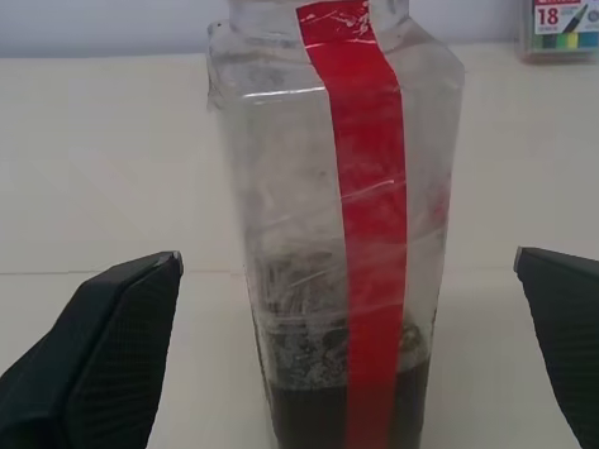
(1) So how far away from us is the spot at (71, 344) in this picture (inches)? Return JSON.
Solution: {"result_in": 2.6}
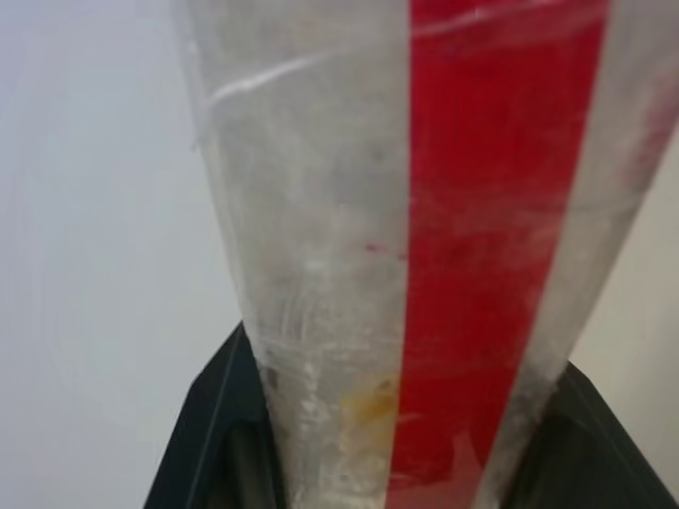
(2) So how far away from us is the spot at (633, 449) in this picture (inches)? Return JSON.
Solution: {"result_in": 2.7}
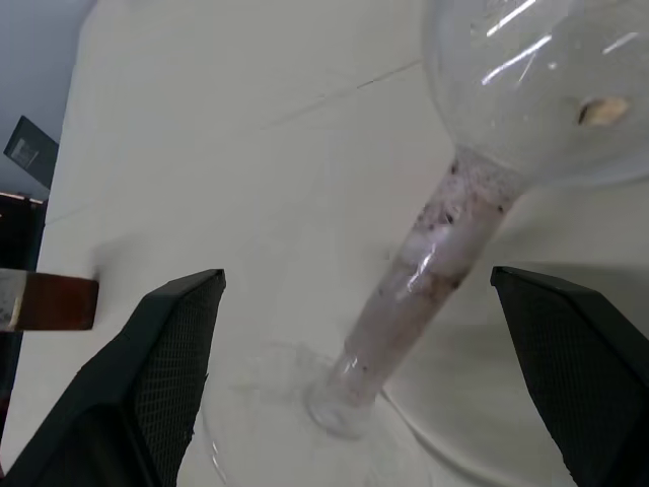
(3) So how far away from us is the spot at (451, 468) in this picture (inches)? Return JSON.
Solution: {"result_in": 4.8}
